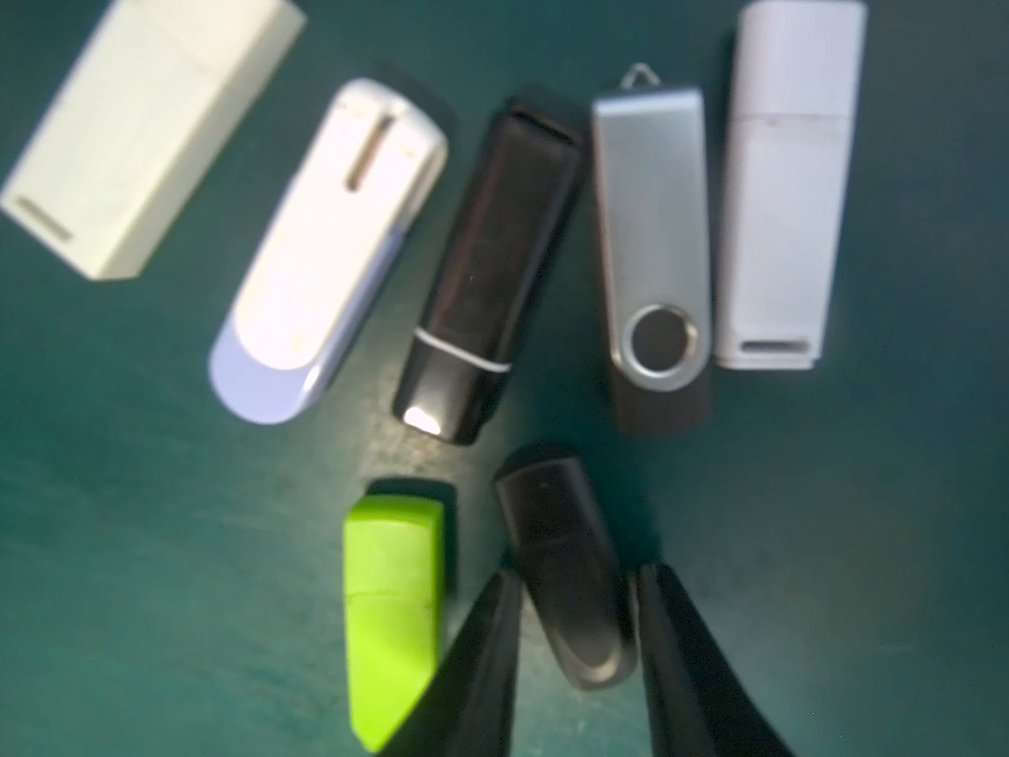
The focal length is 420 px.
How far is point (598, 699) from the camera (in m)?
0.103
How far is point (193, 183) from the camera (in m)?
0.077
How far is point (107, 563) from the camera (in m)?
0.091
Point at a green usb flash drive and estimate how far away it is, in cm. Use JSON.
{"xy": [393, 527], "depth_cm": 8.3}
